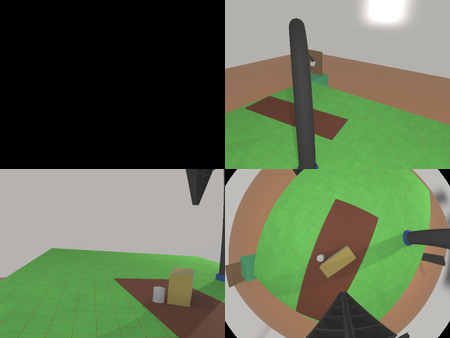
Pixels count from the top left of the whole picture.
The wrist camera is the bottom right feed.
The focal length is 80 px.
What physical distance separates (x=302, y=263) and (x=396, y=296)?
0.602 m

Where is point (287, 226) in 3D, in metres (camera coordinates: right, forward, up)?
(-0.246, 0.339, 0.132)

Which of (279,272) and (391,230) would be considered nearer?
(391,230)

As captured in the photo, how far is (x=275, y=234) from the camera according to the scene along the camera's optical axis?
1.125 ft

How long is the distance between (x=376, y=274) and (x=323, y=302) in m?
0.308

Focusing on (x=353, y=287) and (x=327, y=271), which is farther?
(x=353, y=287)

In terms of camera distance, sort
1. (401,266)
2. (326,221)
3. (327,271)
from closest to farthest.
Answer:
(327,271) < (326,221) < (401,266)

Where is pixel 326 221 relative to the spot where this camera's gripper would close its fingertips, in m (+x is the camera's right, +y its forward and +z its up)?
(-0.056, 0.220, 0.204)

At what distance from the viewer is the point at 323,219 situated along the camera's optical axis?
13.27 inches

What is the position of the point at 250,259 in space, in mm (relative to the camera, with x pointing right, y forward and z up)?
(-1728, 956, -109)

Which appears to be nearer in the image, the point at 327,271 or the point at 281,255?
the point at 327,271

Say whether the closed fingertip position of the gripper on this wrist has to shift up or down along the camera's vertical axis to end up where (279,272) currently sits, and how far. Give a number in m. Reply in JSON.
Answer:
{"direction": "down", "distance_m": 0.044}

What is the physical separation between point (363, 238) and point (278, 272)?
48.0 centimetres

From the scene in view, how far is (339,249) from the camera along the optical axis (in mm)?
351

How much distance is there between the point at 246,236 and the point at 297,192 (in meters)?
2.528

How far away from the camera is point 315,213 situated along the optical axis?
0.334 m

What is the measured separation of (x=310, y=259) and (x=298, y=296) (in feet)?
0.784

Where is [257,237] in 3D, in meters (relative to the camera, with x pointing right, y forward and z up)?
(-1.900, 1.239, 0.370)

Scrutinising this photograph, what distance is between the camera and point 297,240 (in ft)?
1.138

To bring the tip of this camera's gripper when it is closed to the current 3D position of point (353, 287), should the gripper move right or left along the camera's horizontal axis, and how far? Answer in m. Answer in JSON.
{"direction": "right", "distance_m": 0.068}

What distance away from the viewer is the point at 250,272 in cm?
84.9

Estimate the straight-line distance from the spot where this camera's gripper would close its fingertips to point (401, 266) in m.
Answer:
0.431

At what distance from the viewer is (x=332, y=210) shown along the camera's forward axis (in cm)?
33.2

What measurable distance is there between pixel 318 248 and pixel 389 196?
19.38 inches

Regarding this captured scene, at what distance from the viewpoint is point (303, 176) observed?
30.3 centimetres

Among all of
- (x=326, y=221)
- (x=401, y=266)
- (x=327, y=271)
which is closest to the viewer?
(x=327, y=271)

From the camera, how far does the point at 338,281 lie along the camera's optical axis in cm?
36.7
